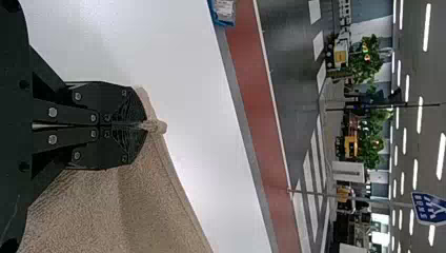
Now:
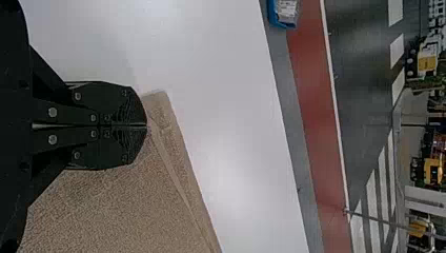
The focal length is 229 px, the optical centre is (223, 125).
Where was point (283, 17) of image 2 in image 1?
[221, 16]
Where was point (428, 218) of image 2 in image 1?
[349, 185]
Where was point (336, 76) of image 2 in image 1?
[271, 70]
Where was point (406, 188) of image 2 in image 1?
[333, 163]
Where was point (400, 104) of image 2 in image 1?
[323, 92]
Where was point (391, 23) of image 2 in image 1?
[312, 22]
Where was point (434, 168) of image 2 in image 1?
[352, 143]
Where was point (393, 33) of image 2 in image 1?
[314, 30]
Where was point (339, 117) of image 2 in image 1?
[276, 107]
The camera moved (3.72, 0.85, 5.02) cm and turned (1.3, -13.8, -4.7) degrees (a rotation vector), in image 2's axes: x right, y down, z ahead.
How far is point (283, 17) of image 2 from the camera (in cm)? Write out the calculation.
Same point in image 1: (221, 16)
Lens distortion: small
Without the rotation = (221, 16) rotated by (-1.3, 13.8, 4.7) degrees = (286, 21)
Disparity in y = 21 - 17 = 4 px, too small to triangulate
Depth ≈ 172.7 cm
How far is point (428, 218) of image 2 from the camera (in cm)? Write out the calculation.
Same point in image 1: (349, 185)
Lens distortion: small
Without the rotation = (349, 185) rotated by (-1.3, 13.8, 4.7) degrees = (428, 217)
Disparity in y = 217 - 218 = -1 px, too small to triangulate
Depth ≈ 657.0 cm
